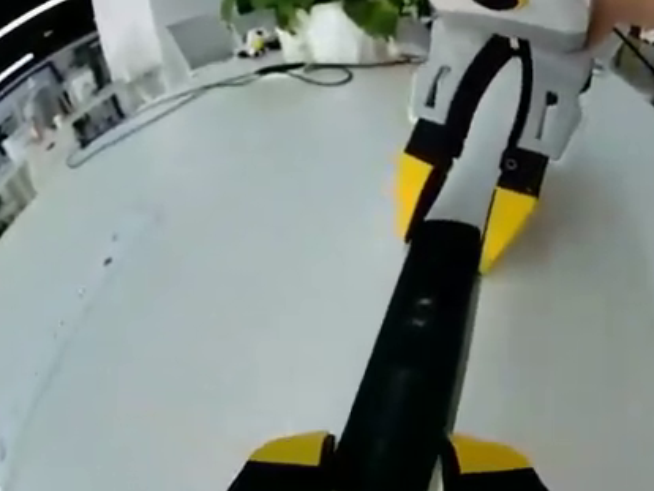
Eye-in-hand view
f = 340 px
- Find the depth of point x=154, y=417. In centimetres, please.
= 14.2
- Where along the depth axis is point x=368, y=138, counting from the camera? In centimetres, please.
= 30.1
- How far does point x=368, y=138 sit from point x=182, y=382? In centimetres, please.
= 25.3
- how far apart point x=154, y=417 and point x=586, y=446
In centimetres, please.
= 20.6
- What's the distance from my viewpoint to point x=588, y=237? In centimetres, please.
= 16.5
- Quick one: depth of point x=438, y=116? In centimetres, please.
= 15.7
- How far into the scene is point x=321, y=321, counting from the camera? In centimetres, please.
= 16.5
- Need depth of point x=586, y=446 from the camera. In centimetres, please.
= 8.7
